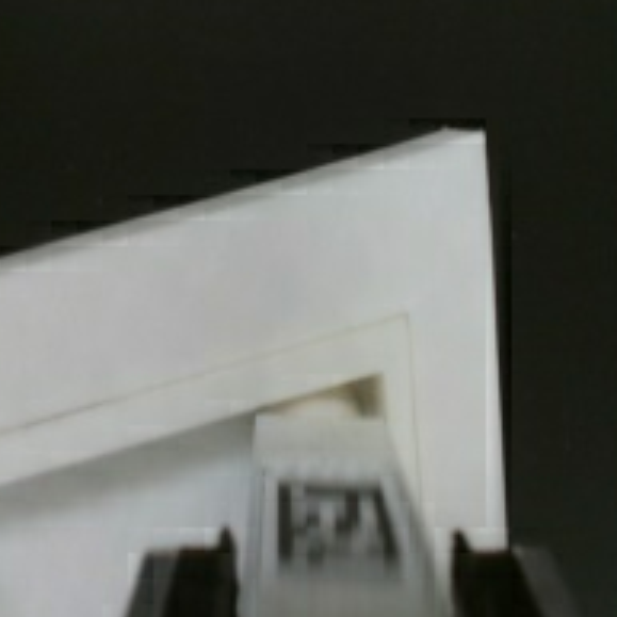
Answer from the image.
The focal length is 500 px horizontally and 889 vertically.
What is the distance between the camera and the spot at x=551, y=343 in inches? Digits only. Answer: 5.9
Which has the larger distance to the camera, the spot at x=174, y=340 or the spot at x=14, y=247? Answer: spot at x=14, y=247
I'm trying to figure out how much farther back the spot at x=554, y=305 is than the spot at x=244, y=407. Any idea in inches? Digits only. Answer: 1.2
So how far away from us is the spot at x=474, y=68 in this picture in inches? Digits only. Answer: 5.5
Along the viewing direction, how far away is the spot at x=567, y=334 in inches? Digits only. Answer: 5.9
Kindly provide the distance between the spot at x=474, y=68 and the spot at x=567, y=334. Measure in inches. Digits only. Answer: 2.1
